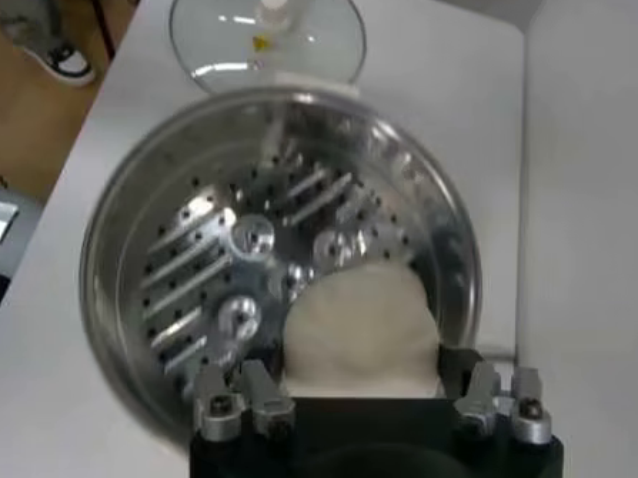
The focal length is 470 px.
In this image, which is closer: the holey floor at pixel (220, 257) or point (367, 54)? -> the holey floor at pixel (220, 257)
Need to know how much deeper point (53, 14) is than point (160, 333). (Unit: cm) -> 97.8 cm
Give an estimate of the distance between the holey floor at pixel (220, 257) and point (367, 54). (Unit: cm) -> 44.5 cm
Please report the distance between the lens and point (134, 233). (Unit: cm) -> 40.2 cm
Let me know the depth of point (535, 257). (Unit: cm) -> 60.8 cm
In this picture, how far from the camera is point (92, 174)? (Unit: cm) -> 58.8 cm
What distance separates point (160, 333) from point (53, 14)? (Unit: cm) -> 135.5 cm
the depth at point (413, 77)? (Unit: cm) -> 70.9 cm
